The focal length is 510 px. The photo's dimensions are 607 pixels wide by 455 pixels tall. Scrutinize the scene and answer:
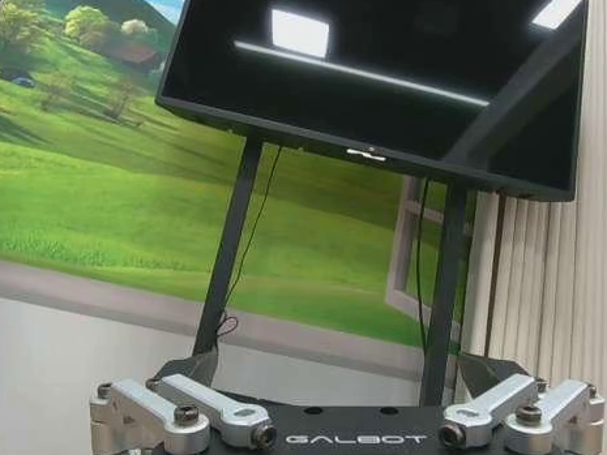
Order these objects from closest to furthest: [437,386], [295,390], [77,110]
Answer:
[437,386] < [295,390] < [77,110]

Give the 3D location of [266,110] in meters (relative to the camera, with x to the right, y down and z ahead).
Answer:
(-0.078, -0.249, 1.094)

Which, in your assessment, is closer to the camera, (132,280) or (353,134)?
(353,134)

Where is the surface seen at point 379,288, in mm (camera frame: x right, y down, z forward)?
(190, 155, 1272)

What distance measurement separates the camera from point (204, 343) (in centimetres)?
106.0

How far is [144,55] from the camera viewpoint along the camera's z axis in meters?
1.346

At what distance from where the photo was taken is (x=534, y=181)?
44.01 inches

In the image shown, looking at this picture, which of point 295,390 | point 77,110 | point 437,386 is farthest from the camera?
point 77,110

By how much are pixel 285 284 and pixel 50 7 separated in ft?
3.102

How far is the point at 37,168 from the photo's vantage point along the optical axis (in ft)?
4.043

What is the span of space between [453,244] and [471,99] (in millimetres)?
336

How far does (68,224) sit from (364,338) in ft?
2.487

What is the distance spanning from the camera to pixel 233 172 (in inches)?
51.14

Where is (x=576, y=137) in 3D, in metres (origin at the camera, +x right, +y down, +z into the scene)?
(0.624, -0.206, 1.152)

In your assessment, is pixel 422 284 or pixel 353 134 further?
pixel 422 284

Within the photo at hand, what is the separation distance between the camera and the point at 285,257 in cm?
125.9

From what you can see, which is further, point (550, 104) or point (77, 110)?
point (77, 110)

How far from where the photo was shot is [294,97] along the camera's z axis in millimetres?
1107

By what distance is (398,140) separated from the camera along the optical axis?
3.635 feet

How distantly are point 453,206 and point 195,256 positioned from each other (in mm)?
636

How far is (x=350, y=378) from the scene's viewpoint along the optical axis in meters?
1.207

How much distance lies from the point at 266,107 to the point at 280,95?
0.130 ft

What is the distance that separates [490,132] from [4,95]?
45.82 inches
